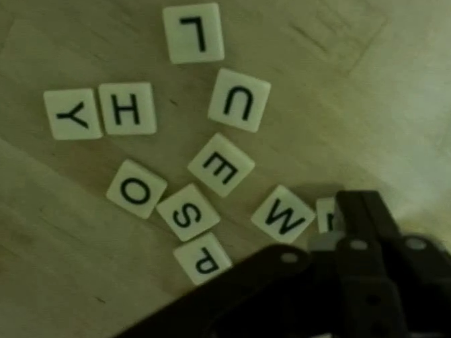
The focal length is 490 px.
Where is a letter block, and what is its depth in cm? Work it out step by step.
Location: (220, 166)
Opposite edges: (202, 148), (240, 182)
Apparent size = √((240 − 202)² + (182 − 148)²) = 51 px
Real size ≈ 1.9 cm
Distance = focal length × real size ÷ apparent size = 490 × 1.9 ÷ 51 = 18.3 cm
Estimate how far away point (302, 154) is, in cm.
18.2
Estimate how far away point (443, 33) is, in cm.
16.1
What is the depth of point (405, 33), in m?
0.162
